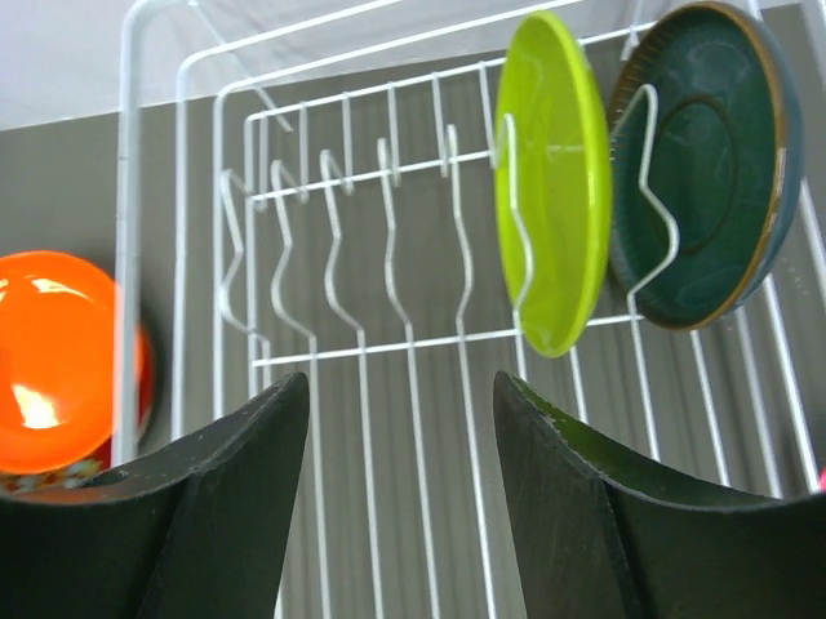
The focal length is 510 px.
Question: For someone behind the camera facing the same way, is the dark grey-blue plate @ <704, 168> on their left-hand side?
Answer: No.

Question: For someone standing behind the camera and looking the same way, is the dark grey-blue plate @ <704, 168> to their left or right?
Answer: Right.

